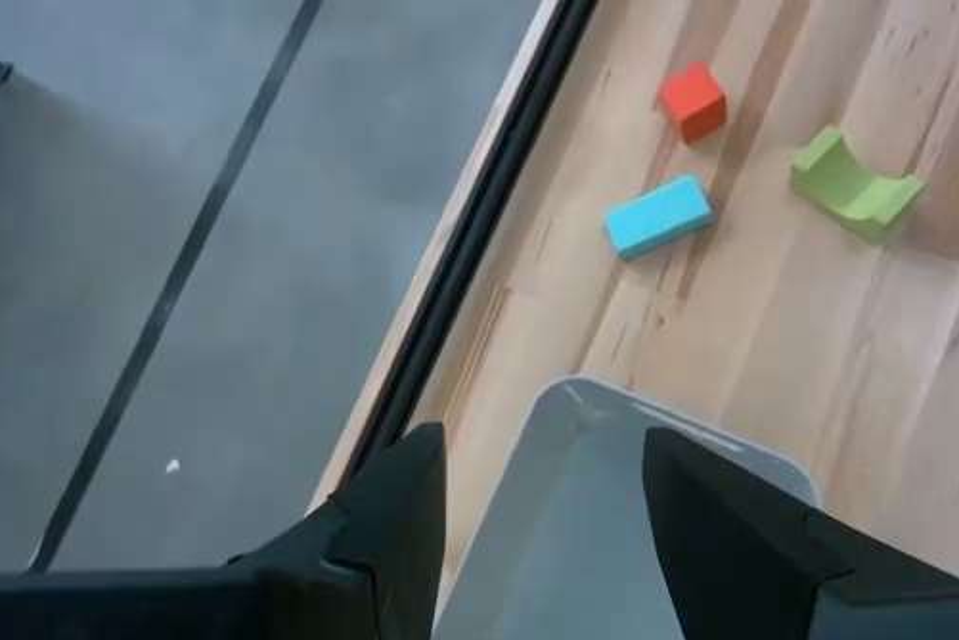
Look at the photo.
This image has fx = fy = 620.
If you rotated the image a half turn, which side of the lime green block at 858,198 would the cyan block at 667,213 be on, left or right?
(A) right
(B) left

A

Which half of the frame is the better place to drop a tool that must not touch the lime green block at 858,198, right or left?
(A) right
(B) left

B

